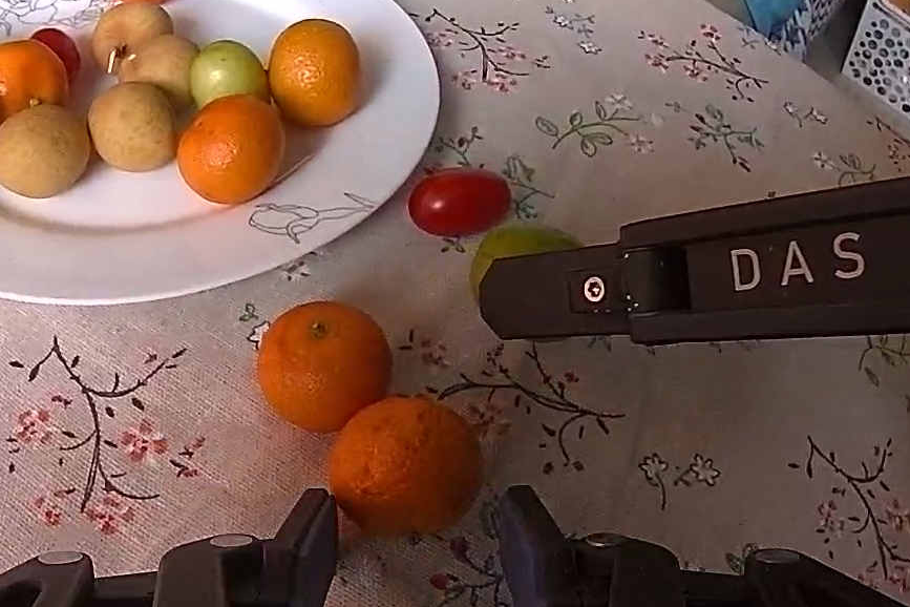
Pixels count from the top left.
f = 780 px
the white basket @ (894, 59) is the destination; in depth from the camera, the white plate @ (119, 239) goes farther
the white basket @ (894, 59) is the destination; in depth from the camera, the red tomato @ (451, 202) goes farther
In the frame, the red tomato @ (451, 202) relative to the white basket @ (894, 59) is on the left.
Horizontally in the image, the white basket @ (894, 59) is, relative to the white plate @ (119, 239), to the right.
In this shot, the vertical image direction of the white basket @ (894, 59) with respect to the white plate @ (119, 239) is up.
